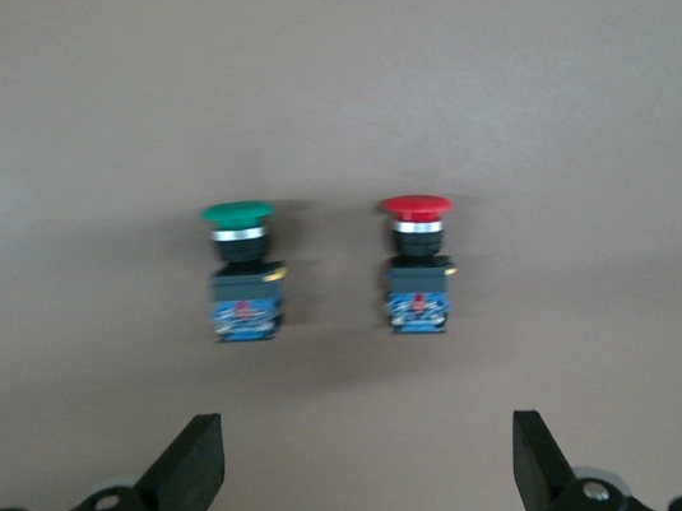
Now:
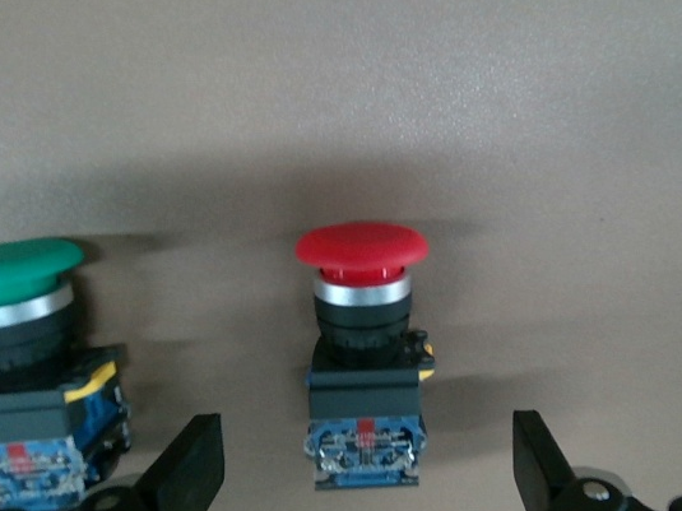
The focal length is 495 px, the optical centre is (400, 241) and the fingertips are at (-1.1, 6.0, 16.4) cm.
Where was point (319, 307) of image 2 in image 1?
[394, 234]
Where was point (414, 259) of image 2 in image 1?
[444, 209]
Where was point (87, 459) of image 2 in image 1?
[273, 313]
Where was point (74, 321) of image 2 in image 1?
[265, 244]
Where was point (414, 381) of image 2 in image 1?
[444, 274]
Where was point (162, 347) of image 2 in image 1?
[306, 262]
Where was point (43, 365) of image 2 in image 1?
[251, 263]
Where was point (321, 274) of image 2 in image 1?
[395, 217]
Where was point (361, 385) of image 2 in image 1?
[416, 276]
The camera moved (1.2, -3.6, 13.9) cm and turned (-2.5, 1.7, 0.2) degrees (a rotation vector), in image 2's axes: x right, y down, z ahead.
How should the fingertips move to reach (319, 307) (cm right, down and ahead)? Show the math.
In image 1: (394, 234)
Lens distortion: small
With the camera's turn undone = (394, 234) rotated by (2.5, -1.7, -0.2) degrees = (379, 212)
Parallax in y = 212 - 307 = -95 px
Pixels from centre = 212 - 241 = -29 px
Depth = (focal length * move down - pixels from centre * move ahead) / parallax = (495 * (-3.6) - (-29) * 13.9) / (-95) = (-1782 - (-403.1)) / (-95) = -1378.9 / (-95) = 14.5 cm
Right of the camera = (x - centre x) * depth / focal length = (319 - 400) * 14.5 / 495 = -2.4 cm
Down from the camera = (y - centre y) * depth / focal length = (307 - 241) * 14.5 / 495 = 1.9 cm
Offset = (right, down, depth) - fingertips = (-2.4, 1.9, 14.5) - (-1.1, 6.0, 16.4) = (-1.3, -4.1, -1.9) cm
Between the fingers? no
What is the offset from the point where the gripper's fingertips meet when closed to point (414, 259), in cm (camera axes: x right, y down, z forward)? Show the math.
In image 1: (444, 209)
Lens distortion: small
With the camera's turn undone = (444, 209) rotated by (2.5, -1.7, -0.2) degrees = (429, 187)
Parallax in y = 187 - 259 = -72 px
Pixels from centre = 187 - 241 = -54 px
Depth = (focal length * move down - pixels from centre * move ahead) / parallax = (495 * (-3.6) - (-54) * 13.9) / (-72) = (-1782 - (-750.6)) / (-72) = -1031.4 / (-72) = 14.3 cm
Right of the camera = (x - centre x) * depth / focal length = (414 - 400) * 14.3 / 495 = 0.4 cm
Down from the camera = (y - centre y) * depth / focal length = (259 - 241) * 14.3 / 495 = 0.5 cm
Offset = (right, down, depth) - fingertips = (0.4, 0.5, 14.3) - (-1.1, 6.0, 16.4) = (1.5, -5.5, -2.1) cm
Between the fingers? no
